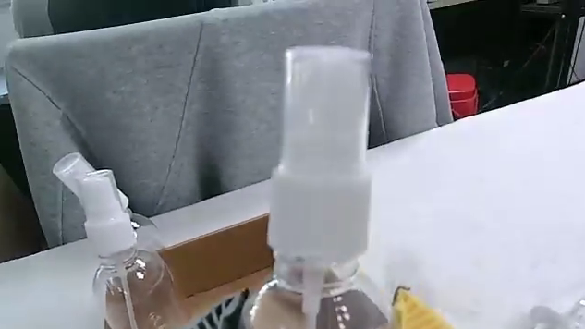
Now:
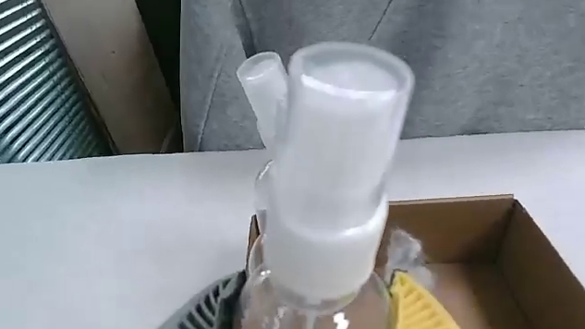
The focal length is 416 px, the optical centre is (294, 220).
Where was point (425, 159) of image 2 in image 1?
[260, 200]
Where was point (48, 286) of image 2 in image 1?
out of view
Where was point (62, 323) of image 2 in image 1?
out of view
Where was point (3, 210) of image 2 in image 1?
out of view
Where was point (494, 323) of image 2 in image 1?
hidden
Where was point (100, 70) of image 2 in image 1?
out of view
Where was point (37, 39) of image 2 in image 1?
out of view
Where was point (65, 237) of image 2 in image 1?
out of view
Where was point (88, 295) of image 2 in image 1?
out of view
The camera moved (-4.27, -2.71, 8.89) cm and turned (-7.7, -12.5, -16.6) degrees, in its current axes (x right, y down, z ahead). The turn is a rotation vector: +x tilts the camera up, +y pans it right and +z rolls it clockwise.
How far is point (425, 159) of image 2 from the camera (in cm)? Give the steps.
Same point in image 1: (260, 200)
Lens distortion: small
Without the rotation = (260, 200) rotated by (7.7, 12.5, 16.6) degrees = (366, 148)
Disparity in x = 366 - 425 = -59 px
Pixels from centre = 366 - 294 = 72 px
Depth = (focal length × move right - pixels from centre × move ahead) / disparity = (416 × (-4.27) - 72 × 8.89) / (-59) = (-1776.32 - 640.08) / (-59) = -2416.4 / (-59) = 41.0 cm
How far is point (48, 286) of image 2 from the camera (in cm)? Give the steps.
Same point in image 1: out of view, so can't triangulate
Depth ≈ 28.8 cm
